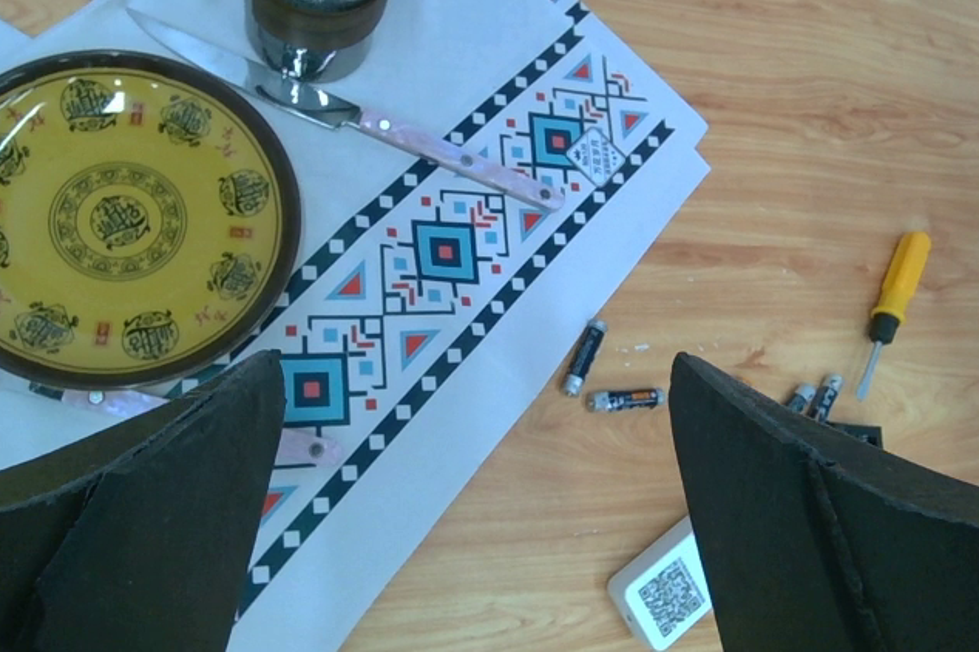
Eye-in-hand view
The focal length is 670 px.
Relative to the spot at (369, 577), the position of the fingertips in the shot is higher.
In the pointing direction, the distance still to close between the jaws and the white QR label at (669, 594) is 0.5 centimeters.
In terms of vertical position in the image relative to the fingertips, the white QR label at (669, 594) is further down.
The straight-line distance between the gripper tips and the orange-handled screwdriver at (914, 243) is 40.1 centimeters.
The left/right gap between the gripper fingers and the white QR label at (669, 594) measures 9.0 centimeters right.
